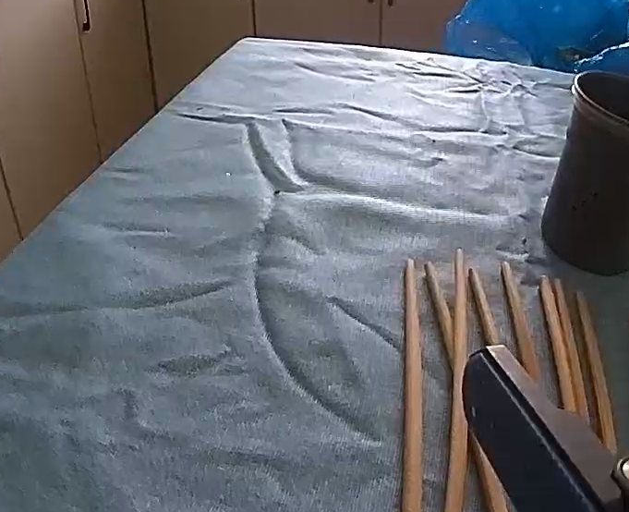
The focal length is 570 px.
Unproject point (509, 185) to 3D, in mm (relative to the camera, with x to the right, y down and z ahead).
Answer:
(146, -49, 403)

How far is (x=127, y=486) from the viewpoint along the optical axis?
0.677ft

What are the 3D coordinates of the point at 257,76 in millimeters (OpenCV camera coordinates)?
(-56, -182, 554)

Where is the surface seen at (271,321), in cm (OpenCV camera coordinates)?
(-2.2, 3.3, 28.8)

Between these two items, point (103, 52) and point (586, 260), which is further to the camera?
point (103, 52)

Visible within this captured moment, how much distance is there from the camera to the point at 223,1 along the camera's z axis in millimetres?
1519

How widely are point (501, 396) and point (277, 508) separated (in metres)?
0.135

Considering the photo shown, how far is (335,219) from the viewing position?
1.183 ft

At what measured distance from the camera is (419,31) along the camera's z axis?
147.5 centimetres

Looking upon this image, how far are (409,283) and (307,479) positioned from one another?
13.1cm

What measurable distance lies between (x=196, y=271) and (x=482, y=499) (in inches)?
7.70

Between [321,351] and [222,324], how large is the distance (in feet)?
0.174

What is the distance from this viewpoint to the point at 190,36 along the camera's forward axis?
1.604 meters

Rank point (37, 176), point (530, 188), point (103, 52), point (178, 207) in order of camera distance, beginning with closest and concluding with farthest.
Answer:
1. point (178, 207)
2. point (530, 188)
3. point (37, 176)
4. point (103, 52)

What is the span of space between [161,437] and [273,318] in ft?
0.290

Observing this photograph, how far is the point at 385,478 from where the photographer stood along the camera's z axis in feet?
0.722

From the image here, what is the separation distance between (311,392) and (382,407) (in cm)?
3.3

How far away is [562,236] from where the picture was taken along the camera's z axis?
330 mm

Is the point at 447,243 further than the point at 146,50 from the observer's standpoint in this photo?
No

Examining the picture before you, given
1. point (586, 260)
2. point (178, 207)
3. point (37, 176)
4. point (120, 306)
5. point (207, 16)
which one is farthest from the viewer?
point (207, 16)

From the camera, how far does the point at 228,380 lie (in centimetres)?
25.7

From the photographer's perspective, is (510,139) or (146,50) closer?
(510,139)

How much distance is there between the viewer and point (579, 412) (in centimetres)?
24.0
